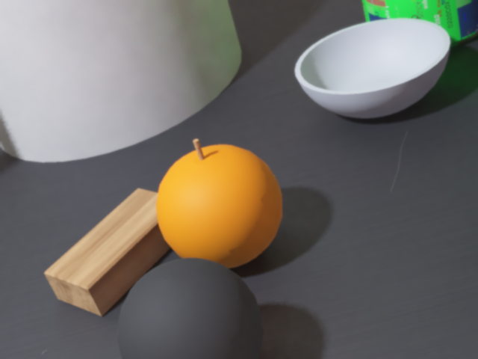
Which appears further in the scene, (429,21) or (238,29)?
(238,29)

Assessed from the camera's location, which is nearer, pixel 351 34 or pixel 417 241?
pixel 417 241

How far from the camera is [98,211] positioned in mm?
450

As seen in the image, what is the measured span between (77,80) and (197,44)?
8.2cm

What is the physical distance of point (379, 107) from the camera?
0.423 m

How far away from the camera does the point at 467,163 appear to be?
1.279 ft

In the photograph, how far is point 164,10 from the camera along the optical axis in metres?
0.478

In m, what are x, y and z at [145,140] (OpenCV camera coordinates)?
(-0.061, -0.026, 0.506)

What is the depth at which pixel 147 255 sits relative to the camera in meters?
0.387

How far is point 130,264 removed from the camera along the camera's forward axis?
14.92 inches

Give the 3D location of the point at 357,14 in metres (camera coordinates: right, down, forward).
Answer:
(0.088, -0.122, 0.576)

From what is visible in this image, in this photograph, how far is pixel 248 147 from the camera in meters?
0.462

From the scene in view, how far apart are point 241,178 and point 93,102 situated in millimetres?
174

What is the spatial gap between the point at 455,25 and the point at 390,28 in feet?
0.132

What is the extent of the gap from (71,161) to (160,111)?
6.8cm

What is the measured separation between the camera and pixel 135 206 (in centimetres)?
40.6

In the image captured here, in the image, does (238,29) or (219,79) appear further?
(238,29)

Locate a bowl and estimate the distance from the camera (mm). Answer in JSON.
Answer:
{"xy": [374, 66], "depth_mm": 485}
